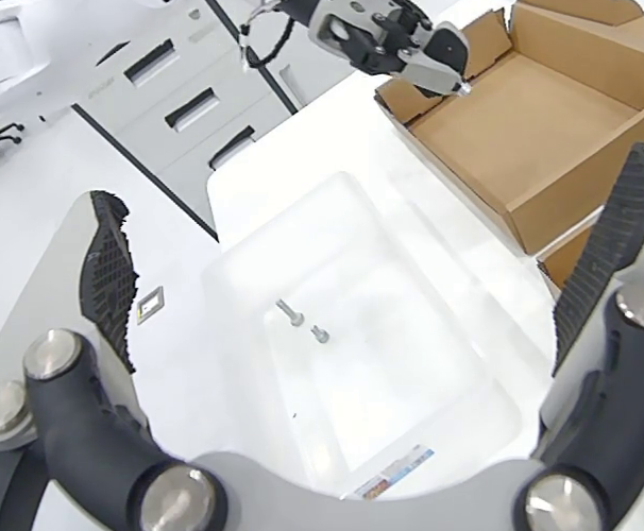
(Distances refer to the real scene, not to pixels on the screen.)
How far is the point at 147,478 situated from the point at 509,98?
2.144 feet

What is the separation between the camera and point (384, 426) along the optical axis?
0.48 metres

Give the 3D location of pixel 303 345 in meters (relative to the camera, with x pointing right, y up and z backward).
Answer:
(-0.025, -0.083, -0.581)

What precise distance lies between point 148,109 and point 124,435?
1.22 m

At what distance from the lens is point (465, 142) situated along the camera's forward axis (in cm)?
61.6

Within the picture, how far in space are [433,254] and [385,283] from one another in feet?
0.20

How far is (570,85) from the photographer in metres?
0.57

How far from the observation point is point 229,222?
2.661 ft

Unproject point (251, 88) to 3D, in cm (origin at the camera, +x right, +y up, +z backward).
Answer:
(-18.6, 42.3, -119.2)

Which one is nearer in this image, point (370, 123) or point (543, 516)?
point (543, 516)

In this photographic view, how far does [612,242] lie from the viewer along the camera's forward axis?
0.09 m

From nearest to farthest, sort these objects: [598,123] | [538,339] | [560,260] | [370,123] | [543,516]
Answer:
[543,516] < [560,260] < [538,339] < [598,123] < [370,123]

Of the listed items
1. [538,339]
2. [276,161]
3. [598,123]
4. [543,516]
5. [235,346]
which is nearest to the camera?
[543,516]

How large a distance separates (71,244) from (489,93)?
2.121ft

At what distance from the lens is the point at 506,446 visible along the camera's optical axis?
0.41 meters

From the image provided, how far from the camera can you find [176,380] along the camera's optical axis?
174.9 cm

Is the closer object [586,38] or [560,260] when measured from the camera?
[560,260]

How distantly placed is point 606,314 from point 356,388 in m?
0.45

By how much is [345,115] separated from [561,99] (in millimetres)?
349

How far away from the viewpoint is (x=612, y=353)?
0.07 meters

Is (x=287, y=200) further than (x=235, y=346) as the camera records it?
Yes

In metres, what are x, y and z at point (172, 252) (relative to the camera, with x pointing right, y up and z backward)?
(-0.623, 0.066, -2.175)

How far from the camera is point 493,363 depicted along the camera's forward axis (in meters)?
0.45
